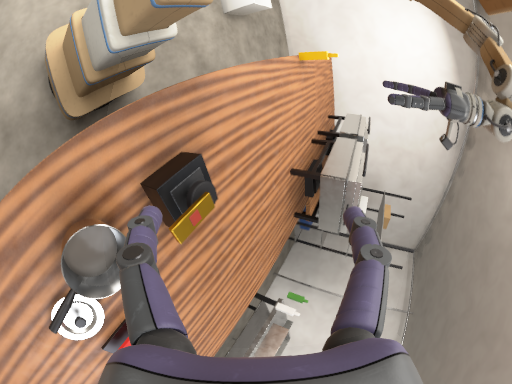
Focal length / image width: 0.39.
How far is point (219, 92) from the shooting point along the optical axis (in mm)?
623

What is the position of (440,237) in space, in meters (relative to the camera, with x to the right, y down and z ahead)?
(3.358, 0.828, 2.443)

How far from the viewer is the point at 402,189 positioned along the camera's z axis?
3045mm

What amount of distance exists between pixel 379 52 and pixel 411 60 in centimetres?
49.5

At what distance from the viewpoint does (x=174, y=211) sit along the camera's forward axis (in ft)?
1.52

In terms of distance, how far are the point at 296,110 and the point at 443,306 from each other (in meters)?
3.26

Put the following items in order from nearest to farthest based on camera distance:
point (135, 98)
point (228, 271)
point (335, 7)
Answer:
1. point (228, 271)
2. point (135, 98)
3. point (335, 7)

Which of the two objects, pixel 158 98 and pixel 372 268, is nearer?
pixel 372 268

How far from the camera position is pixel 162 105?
1.492ft

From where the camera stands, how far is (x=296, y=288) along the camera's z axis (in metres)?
3.82

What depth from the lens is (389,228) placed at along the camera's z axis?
3.71m

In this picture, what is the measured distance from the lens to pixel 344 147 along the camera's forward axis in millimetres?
1381

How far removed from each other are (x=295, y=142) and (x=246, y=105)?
62.8 cm

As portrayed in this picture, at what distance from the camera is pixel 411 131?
238.1 cm

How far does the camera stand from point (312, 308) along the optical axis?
11.117 feet

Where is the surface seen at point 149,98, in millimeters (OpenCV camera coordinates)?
(-270, -237, 416)

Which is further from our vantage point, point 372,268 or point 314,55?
point 314,55

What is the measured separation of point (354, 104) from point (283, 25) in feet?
5.59

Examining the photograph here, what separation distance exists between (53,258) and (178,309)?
1.675ft

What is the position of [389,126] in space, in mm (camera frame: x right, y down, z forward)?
(2136, -1048, 2564)

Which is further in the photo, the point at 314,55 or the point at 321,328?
the point at 321,328

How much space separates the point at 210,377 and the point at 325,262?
4.70 metres

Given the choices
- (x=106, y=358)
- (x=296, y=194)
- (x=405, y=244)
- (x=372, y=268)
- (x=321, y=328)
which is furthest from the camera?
(x=405, y=244)
